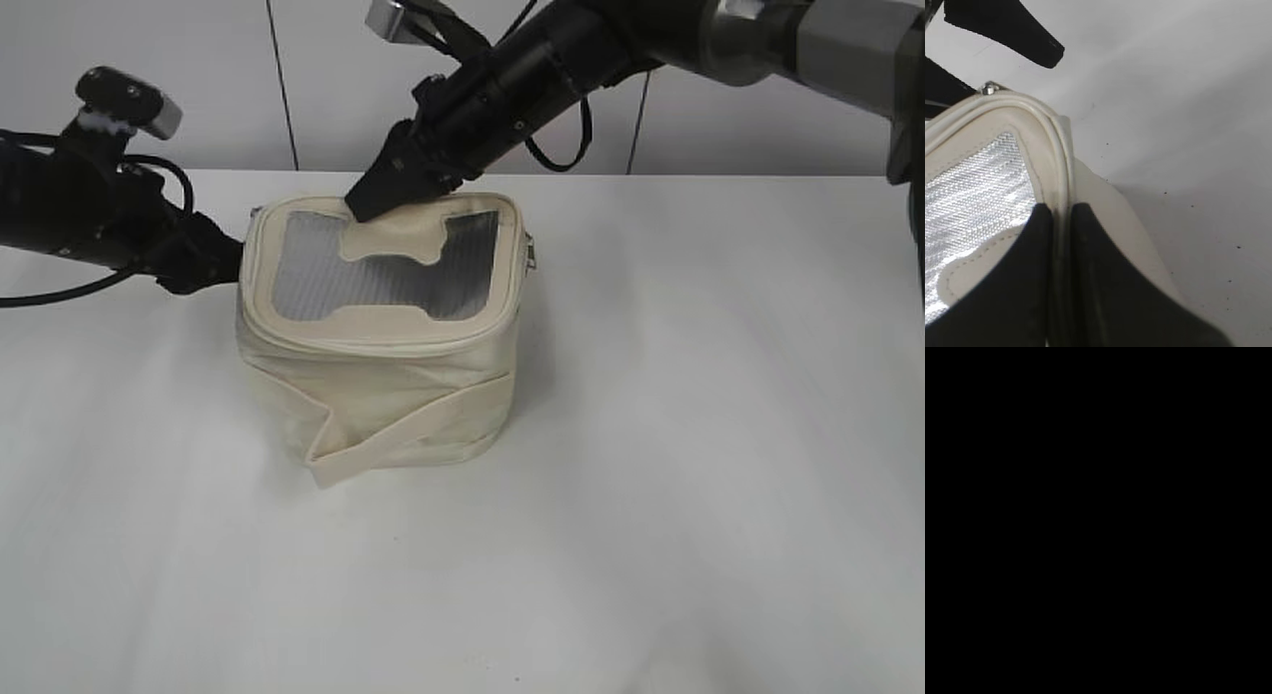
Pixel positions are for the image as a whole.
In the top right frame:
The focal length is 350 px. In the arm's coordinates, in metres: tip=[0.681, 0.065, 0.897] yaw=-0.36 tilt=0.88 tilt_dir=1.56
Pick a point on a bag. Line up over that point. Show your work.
Bag: at (943, 210)
Spot straight below the gripper: (1133, 264)
Error right in the picture ≈ -0.053 m
Error up in the picture ≈ 0.014 m
Picture right, in the arm's axes = (cos(yaw), sin(yaw)) = (cos(-0.36), sin(-0.36)) = (0.936, -0.352)
Picture up, in the arm's axes = (-sin(yaw), cos(yaw)) = (0.352, 0.936)
Move = error right × picture right + error up × picture up = -0.053 × (0.936, -0.352) + 0.014 × (0.352, 0.936) = (-0.045, 0.032) m
Goal = tip + move = (0.681, 0.065) + (-0.045, 0.032) = (0.636, 0.097) m
Length of the move = √((-0.045)² + 0.032²) = 0.055 m
Lined up before the move (within 0.02 m)? 0.055 ≥ 0.02, so no
